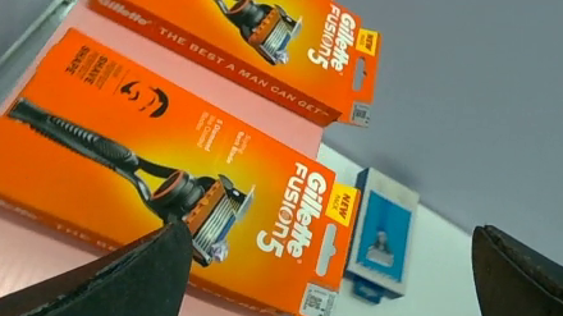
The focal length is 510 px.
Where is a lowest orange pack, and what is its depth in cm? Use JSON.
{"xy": [104, 152], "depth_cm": 25.3}
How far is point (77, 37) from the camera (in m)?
0.265
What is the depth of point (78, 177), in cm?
24.2
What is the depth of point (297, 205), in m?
0.308
